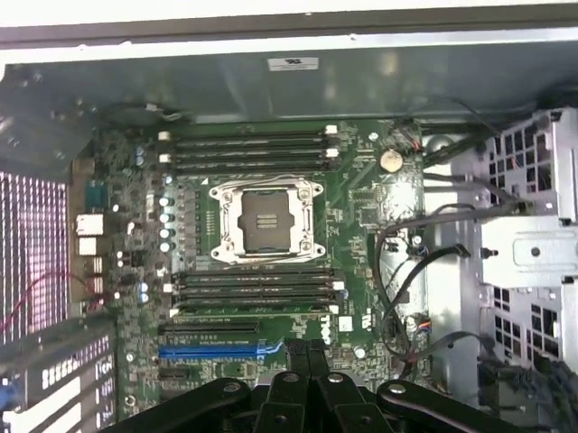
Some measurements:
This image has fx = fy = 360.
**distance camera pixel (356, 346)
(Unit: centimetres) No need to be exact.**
Approximately 32 centimetres

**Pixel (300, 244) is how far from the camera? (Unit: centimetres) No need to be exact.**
Approximately 32 centimetres

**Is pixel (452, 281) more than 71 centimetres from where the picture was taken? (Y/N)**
N

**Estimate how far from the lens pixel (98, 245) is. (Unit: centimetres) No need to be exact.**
Approximately 30 centimetres

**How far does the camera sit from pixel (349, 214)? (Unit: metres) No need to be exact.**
Approximately 0.32 metres

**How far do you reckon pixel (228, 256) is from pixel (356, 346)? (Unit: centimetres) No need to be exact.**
Approximately 14 centimetres

